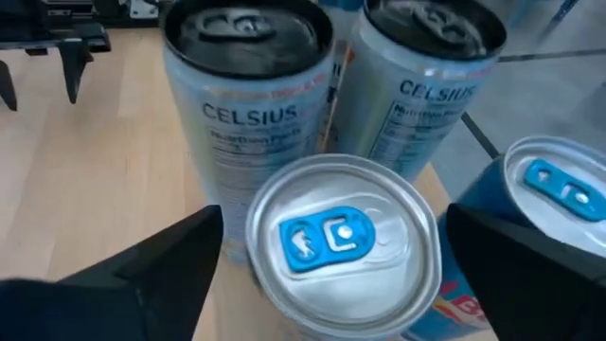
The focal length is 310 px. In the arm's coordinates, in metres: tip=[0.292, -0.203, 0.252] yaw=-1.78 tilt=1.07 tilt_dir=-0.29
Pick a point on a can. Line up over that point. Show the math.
Can: pixel (343, 241)
Where the gripper would land: (331, 222)
Offset right in the picture ~ -0.003 m
Offset up in the picture ~ -0.018 m
Picture right, in the arm's axes = (cos(yaw), sin(yaw)) = (cos(-1.78), sin(-1.78)) = (-0.208, -0.978)
Picture up, in the arm's axes = (-sin(yaw), cos(yaw)) = (0.978, -0.208)
Move = offset right * picture right + offset up * picture up = -0.003 * (-0.208, -0.978) + (-0.018) * (0.978, -0.208) = (-0.017, 0.007) m
Goal = tip + move = (0.292, -0.203) + (-0.017, 0.007) = (0.275, -0.196) m
Length of the move = sqrt((-0.017)**2 + 0.007**2) = 0.018 m
Lined up already (within 0.02 m)? 0.018 < 0.02, so yes
